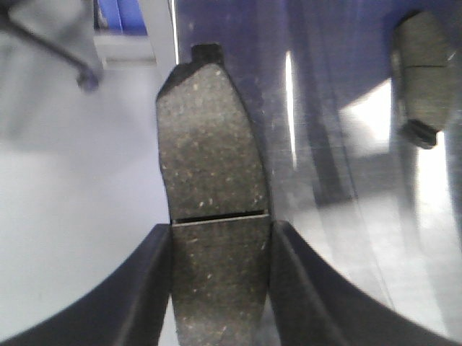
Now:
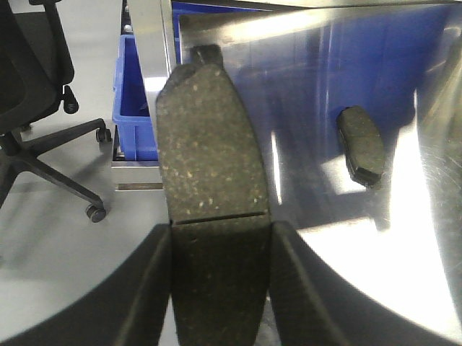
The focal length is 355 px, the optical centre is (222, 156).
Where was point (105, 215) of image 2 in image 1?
[98, 85]
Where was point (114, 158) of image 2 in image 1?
[96, 25]
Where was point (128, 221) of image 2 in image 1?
[124, 92]
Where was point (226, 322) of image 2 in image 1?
moved
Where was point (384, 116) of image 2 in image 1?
[460, 29]
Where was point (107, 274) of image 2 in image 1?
[107, 147]
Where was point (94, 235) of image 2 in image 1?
[88, 106]
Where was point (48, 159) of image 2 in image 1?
[23, 17]
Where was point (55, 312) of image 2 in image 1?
[58, 182]
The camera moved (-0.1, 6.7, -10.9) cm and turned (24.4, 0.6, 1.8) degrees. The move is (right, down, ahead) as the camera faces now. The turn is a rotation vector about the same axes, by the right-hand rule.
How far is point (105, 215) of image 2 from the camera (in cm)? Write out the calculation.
Match in image 1: (98, 85)
Lens distortion: small
Without the rotation = (98, 85) rotated by (-24.4, -0.6, -1.8) degrees = (93, 243)
Shift in y = 243 - 215 = 28 px
Pixels from centre = 243 - 156 = 87 px
Depth = (focal length * move down - pixels from centre * move ahead) / shift = (355 * 6.7 - 87 * (-10.9)) / 28 = (2378.5 - (-948.3)) / 28 = 3326.8 / 28 = 118.8 cm
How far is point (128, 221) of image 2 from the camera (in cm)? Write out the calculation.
Match in image 1: (124, 92)
Lens distortion: small
Without the rotation = (124, 92) rotated by (-24.4, -0.6, -1.8) degrees = (119, 249)
Shift in y = 249 - 221 = 28 px
Pixels from centre = 249 - 156 = 93 px
Depth = (focal length * move down - pixels from centre * move ahead) / shift = (355 * 6.7 - 93 * (-10.9)) / 28 = (2378.5 - (-1013.7)) / 28 = 3392.2 / 28 = 121.1 cm
